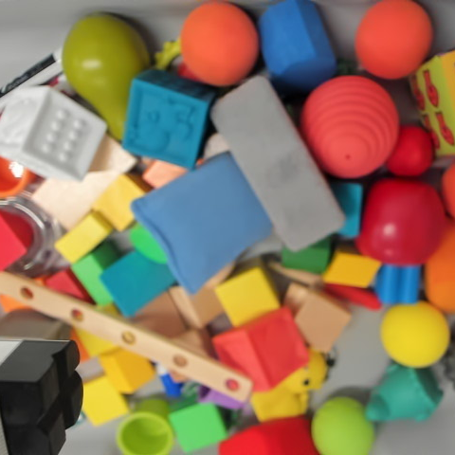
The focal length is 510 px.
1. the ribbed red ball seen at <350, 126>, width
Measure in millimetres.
About 68 millimetres.
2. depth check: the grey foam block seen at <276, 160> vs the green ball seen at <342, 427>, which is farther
I think the green ball.
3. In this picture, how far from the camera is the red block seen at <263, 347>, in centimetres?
The camera is 40.4 centimetres from the red block seen at <263, 347>.
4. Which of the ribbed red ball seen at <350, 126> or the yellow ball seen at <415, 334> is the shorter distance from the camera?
The ribbed red ball is the nearer one.
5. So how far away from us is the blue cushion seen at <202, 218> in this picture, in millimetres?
The blue cushion seen at <202, 218> sits about 373 millimetres away.
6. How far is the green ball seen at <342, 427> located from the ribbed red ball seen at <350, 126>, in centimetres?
Estimated: 26.6 centimetres.
